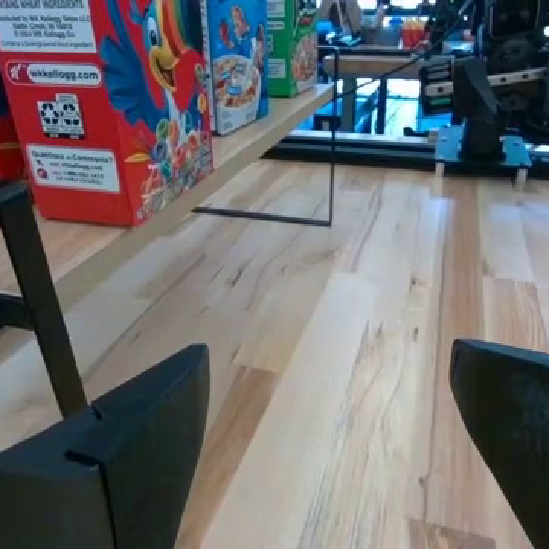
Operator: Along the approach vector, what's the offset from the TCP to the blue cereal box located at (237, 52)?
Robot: 22.9 cm.
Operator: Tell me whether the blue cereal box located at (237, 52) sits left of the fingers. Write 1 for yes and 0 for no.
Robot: 1
